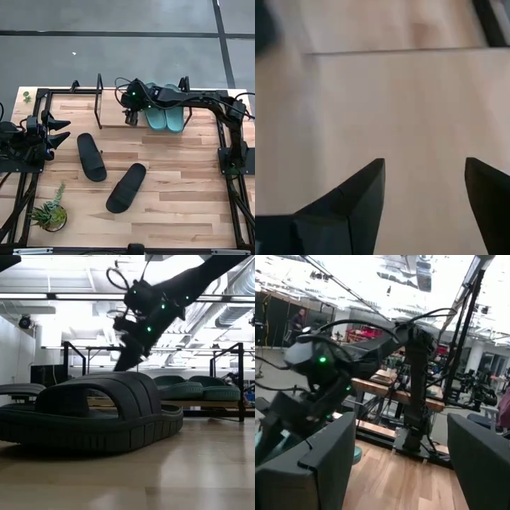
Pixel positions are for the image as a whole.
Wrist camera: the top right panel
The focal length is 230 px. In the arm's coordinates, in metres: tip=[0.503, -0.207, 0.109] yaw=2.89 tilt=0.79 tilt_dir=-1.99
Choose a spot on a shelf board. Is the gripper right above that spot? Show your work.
Shelf board: at (409, 92)
Going straight down, the gripper lands at: (405, 187)
Offset right in the image ≈ 0.002 m
Offset up in the image ≈ 0.079 m
Image right, in the arm's axes = (cos(yaw), sin(yaw)) = (cos(2.89), sin(2.89)) = (-0.969, 0.249)
Image up, in the arm's axes = (-sin(yaw), cos(yaw)) = (-0.249, -0.969)
Move = offset right · image right + offset up · image up = 0.002 · (-0.969, 0.249) + 0.079 · (-0.249, -0.969) = (-0.022, -0.076) m
Goal = tip + move = (0.503, -0.207) + (-0.022, -0.076) = (0.481, -0.283) m
Distance to move = √((-0.022)² + (-0.076)²) = 0.079 m
Lined up (within 0.02 m)? 0.079 ≥ 0.02, so no
